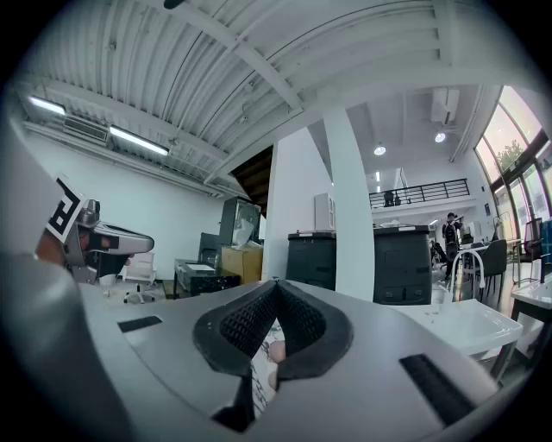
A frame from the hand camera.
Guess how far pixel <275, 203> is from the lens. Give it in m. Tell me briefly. 1.55 m from the camera.
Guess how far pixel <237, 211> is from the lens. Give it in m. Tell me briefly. 2.20 m from the camera.
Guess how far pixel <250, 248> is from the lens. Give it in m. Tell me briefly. 1.55 m from the camera.
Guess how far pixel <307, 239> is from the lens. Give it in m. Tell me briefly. 1.23 m from the camera.
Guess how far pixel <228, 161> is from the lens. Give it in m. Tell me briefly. 2.32 m from the camera.
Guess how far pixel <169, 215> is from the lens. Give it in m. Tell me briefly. 2.91 m from the camera.
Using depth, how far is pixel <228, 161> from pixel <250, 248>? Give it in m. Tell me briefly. roughly 1.75 m
